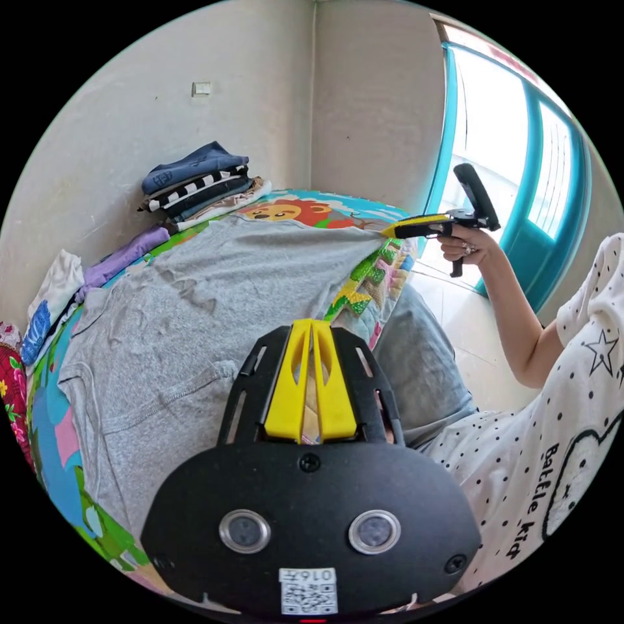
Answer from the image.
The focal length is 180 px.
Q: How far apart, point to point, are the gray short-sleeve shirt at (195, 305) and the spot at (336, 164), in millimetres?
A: About 2126 millimetres.
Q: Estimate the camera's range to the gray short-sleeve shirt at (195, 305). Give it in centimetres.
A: The depth is 30.9 centimetres.
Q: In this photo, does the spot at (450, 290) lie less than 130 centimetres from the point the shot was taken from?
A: No
